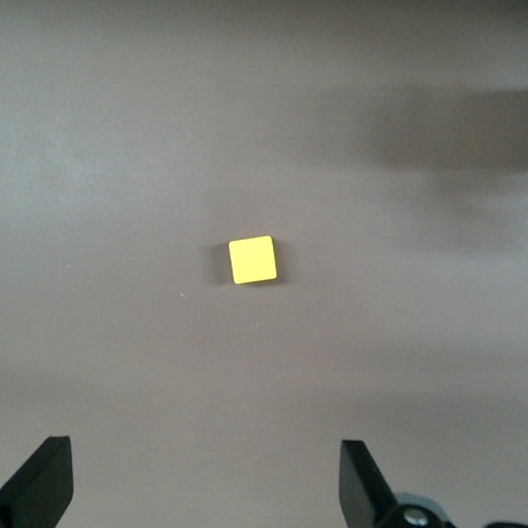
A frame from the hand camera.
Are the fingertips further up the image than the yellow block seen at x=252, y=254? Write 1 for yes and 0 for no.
0
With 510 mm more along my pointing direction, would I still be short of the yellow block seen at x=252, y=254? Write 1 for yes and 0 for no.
0
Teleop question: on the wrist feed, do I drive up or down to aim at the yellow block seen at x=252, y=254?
up
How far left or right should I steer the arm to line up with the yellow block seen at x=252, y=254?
28 mm right
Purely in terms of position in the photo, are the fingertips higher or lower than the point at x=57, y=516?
higher
